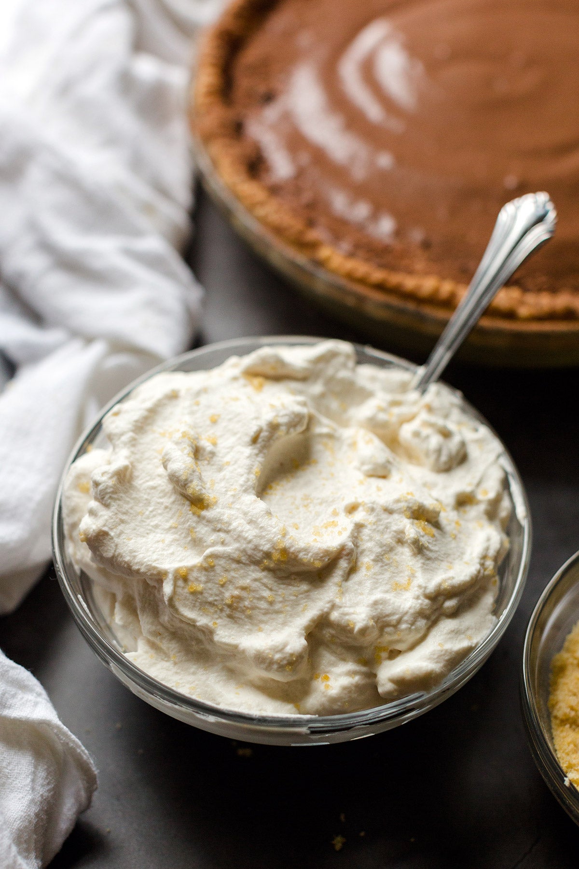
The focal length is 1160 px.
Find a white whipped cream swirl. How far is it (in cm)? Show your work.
Pixel: (293, 532)
Edge pixels: (67, 514), (504, 546)
Span in pixels = sqrt((504 - 67)^2 + (546 - 514)^2) = 438 px
Actual span ≈ 13.6 cm
Distance = focal length * actual span / span in pixels = 1160 * 13.6 / 438 = 36.0 cm
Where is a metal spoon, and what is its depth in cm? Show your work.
Pixel: (493, 273)
Edge pixels: (419, 389), (545, 193)
Span in pixels = sqrt((545 - 419)^2 + (389 - 193)^2) = 233 px
Actual span ≈ 8.7 cm
Distance = focal length * actual span / span in pixels = 1160 * 8.7 / 233 = 43.3 cm
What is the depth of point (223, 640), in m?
0.340
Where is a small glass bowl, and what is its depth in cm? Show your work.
Pixel: (282, 722)
Edge pixels: (56, 573), (504, 628)
Span in pixels = sqrt((504 - 56)^2 + (628 - 573)^2) = 451 px
Actual span ≈ 13.6 cm
Distance = focal length * actual span / span in pixels = 1160 * 13.6 / 451 = 35.0 cm
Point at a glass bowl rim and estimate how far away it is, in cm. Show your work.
Pixel: (285, 721)
Edge pixels: (52, 536), (507, 623)
Span in pixels = sqrt((507 - 52)^2 + (623 - 536)^2) = 463 px
Actual span ≈ 13.9 cm
Distance = focal length * actual span / span in pixels = 1160 * 13.9 / 463 = 34.8 cm
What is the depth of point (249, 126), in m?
0.550
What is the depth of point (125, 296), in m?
0.472
